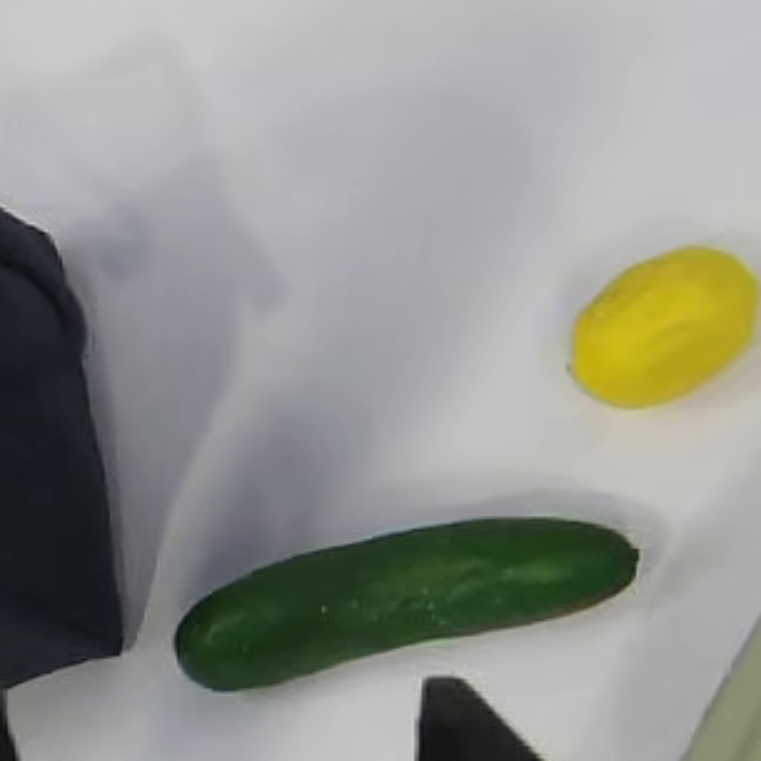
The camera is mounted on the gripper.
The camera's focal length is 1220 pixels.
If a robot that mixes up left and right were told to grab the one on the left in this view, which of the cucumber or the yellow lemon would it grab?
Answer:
The yellow lemon
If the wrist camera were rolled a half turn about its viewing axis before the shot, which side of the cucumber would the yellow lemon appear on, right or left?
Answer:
Left
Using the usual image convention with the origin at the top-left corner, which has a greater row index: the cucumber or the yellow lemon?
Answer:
The cucumber
